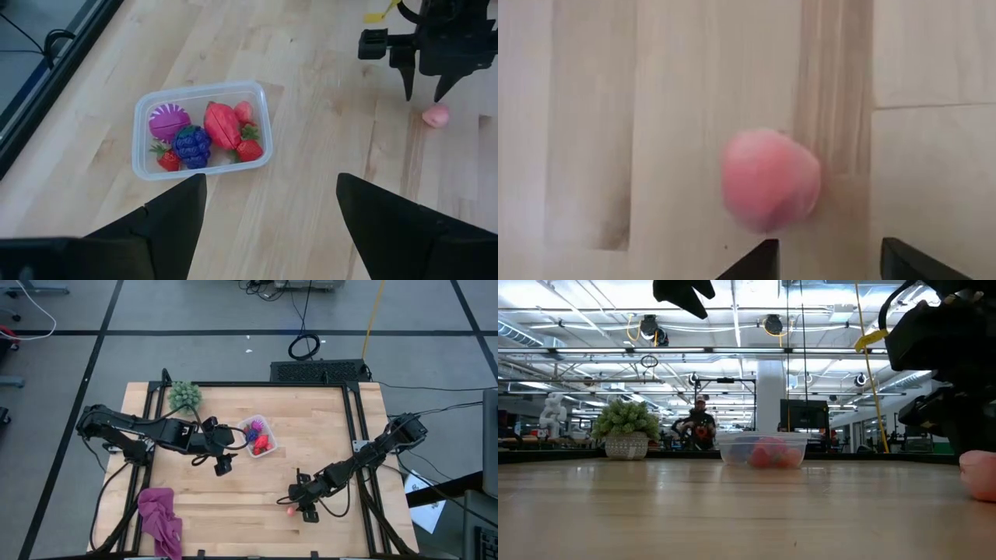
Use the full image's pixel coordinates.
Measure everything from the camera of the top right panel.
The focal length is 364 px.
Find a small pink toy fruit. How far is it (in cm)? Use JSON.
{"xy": [770, 180], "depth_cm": 11.2}
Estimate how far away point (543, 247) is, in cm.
16.1
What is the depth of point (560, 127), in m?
0.160
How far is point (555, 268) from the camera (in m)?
0.159
